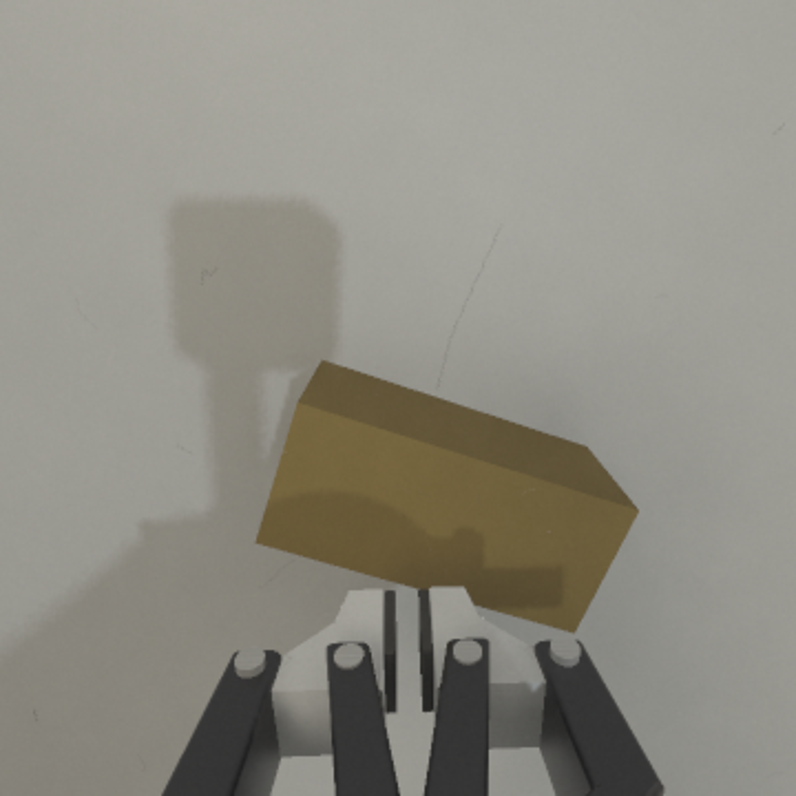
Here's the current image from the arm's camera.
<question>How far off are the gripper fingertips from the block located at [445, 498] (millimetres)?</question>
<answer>The fingertips are 32mm from the block located at [445, 498].</answer>
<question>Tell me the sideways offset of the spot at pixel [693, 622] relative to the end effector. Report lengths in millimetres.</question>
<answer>My estimate is 99mm right.</answer>
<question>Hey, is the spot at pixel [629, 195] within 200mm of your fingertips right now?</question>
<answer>Yep</answer>
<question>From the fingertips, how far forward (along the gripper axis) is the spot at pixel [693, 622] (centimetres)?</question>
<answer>6cm more.</answer>
